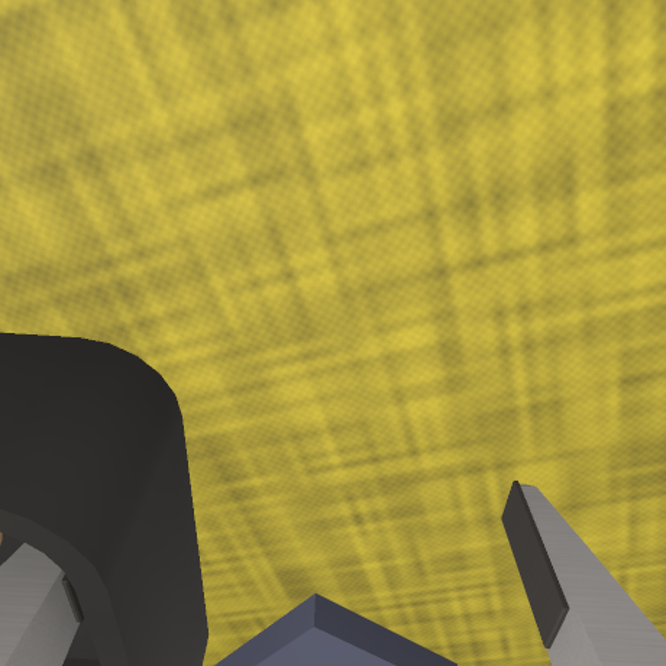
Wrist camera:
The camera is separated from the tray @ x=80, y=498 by 3 inches.
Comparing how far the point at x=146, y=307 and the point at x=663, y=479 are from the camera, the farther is the point at x=663, y=479.
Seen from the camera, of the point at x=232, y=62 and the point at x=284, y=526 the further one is the point at x=284, y=526.
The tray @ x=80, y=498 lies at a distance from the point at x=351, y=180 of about 3 inches.
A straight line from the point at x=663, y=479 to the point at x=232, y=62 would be 5 inches long.
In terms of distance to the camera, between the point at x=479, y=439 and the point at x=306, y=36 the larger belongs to the point at x=479, y=439.
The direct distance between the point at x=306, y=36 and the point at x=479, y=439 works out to 4 inches.
